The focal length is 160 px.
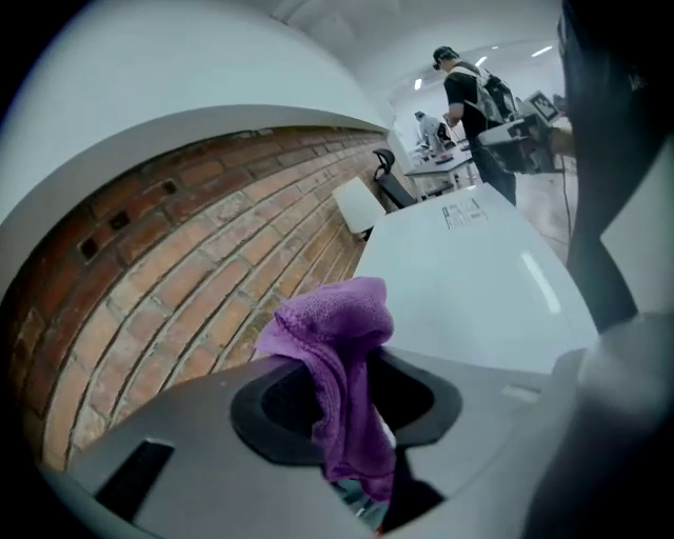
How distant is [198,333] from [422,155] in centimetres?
422.8

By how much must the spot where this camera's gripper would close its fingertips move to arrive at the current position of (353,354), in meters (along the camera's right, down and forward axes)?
(0.000, -0.003, -0.024)

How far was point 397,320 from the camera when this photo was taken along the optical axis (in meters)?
0.174

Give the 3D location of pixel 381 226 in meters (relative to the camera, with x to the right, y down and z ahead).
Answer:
(0.104, -0.103, 0.381)

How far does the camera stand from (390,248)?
289mm

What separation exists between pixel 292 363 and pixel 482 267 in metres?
0.211

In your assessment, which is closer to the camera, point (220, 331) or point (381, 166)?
point (220, 331)

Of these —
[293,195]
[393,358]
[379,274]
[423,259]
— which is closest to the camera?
[393,358]

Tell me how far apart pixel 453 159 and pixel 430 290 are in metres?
2.038

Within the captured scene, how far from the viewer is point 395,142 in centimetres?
215.8

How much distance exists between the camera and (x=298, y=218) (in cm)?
47.1

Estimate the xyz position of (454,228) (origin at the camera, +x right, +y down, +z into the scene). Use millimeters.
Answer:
(186, -64, 222)

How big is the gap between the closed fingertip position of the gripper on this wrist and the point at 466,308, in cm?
12.2

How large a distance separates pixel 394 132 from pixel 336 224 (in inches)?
104.91

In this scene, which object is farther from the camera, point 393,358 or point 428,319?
point 428,319

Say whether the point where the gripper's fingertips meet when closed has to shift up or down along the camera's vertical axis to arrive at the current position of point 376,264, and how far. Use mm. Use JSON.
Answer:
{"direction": "up", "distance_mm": 60}

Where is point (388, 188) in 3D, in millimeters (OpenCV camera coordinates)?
(303, -498, 918)

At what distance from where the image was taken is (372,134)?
1.539m

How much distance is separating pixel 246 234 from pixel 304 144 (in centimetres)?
49.5

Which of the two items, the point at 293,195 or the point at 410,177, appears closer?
the point at 293,195

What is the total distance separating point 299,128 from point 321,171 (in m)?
0.226

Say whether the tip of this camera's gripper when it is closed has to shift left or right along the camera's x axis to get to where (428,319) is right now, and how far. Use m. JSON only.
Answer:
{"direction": "right", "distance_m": 0.085}

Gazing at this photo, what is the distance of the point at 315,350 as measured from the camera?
3.09 inches

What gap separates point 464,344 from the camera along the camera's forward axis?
11.2 cm

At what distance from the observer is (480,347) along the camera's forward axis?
0.101 meters

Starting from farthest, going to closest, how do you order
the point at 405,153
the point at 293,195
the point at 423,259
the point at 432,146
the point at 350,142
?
the point at 432,146 → the point at 405,153 → the point at 350,142 → the point at 293,195 → the point at 423,259

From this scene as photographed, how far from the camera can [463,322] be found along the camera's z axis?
126mm
